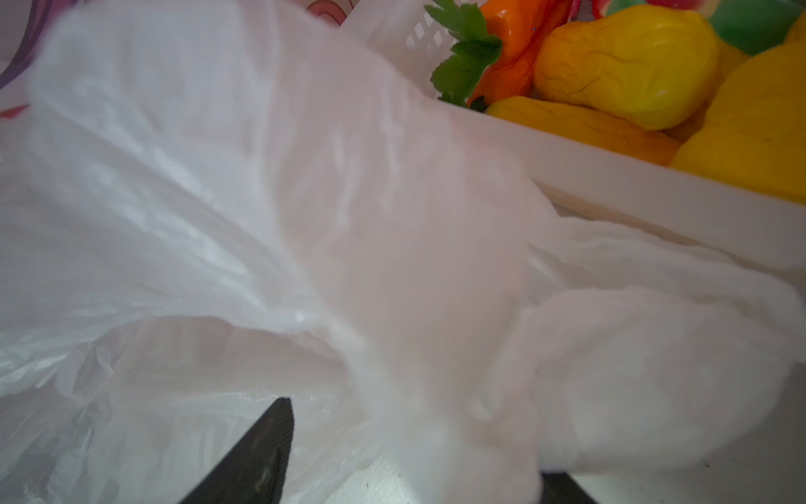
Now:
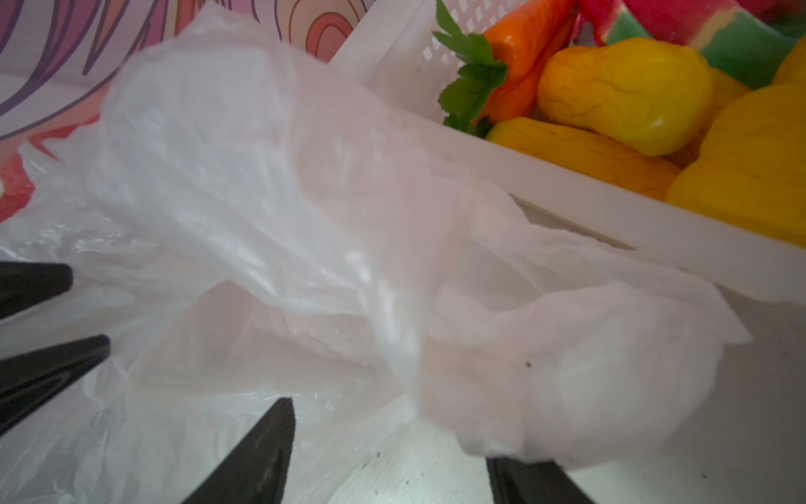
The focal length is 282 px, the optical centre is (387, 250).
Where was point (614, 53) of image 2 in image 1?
[614, 22]
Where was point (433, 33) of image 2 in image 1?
[425, 7]
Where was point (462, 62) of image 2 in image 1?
[456, 39]
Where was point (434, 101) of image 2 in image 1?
[427, 79]
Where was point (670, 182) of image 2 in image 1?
[672, 154]
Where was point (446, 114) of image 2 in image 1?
[439, 93]
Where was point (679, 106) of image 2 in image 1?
[683, 73]
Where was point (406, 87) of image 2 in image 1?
[398, 64]
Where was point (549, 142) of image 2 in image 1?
[546, 120]
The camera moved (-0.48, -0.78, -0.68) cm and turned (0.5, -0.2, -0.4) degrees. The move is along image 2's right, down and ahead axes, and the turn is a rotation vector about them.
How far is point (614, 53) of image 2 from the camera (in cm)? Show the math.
Same point in image 1: (614, 22)
Lens distortion: small, but non-square pixels can throw off triangulation
Depth by eye ≈ 14.9 cm
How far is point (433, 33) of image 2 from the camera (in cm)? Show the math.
Same point in image 1: (425, 7)
Lens distortion: small, but non-square pixels can throw off triangulation
Depth by eye ≈ 18.6 cm
